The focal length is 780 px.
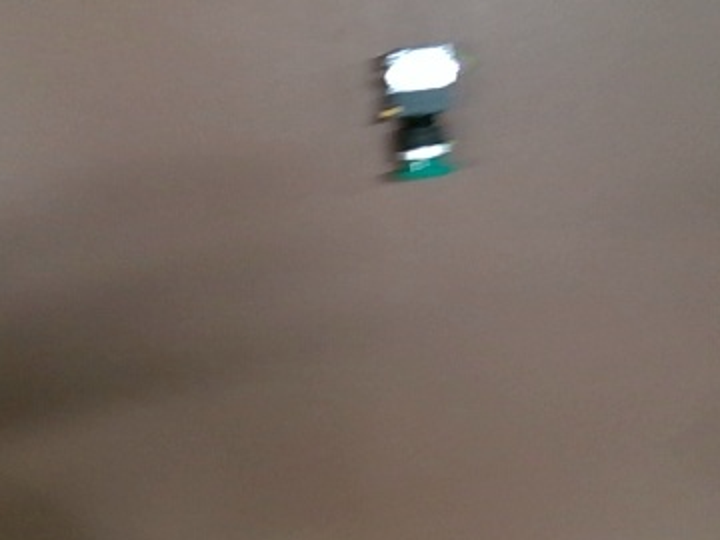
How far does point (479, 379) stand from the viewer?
547 millimetres

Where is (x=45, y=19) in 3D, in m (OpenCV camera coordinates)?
(-0.194, -0.155, 0.467)

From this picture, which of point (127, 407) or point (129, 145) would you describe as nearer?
point (129, 145)

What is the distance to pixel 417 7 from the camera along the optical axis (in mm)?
487

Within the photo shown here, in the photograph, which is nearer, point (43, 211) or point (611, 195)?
point (43, 211)

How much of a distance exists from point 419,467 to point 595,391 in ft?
0.44

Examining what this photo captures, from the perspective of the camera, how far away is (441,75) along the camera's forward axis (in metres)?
0.47

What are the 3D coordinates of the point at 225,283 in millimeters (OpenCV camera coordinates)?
(-91, 9, 515)

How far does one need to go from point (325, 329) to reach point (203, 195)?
0.12 meters

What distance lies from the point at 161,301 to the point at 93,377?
74 millimetres

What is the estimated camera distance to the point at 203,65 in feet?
1.58

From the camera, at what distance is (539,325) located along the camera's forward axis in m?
0.54

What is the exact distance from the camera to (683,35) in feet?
1.66

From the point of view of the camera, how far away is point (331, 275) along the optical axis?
0.52 m

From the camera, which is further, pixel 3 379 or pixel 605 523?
pixel 605 523

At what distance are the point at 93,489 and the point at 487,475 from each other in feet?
0.94

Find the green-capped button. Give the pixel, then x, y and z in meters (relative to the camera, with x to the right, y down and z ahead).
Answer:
[419, 115], at (0.035, -0.094, 0.482)

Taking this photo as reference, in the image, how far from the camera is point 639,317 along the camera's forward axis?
54.6cm
